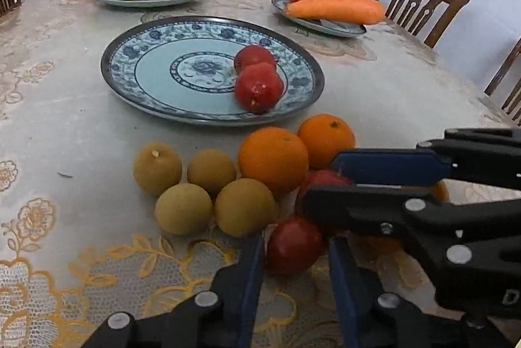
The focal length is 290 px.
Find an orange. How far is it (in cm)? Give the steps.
Location: (272, 156)
Edges: (244, 140), (305, 177)
Apparent size = √((305 - 244)² + (177 - 140)²) = 71 px
True size ≈ 3.5 cm
Depth = focal length · true size / apparent size = 290 · 3.5 / 71 = 14.3 cm
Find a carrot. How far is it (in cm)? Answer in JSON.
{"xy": [354, 9], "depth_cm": 36.3}
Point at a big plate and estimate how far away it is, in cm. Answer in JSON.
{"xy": [172, 68], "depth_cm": 20.5}
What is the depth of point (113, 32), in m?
0.237
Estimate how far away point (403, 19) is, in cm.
108.9
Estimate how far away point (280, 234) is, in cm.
11.8
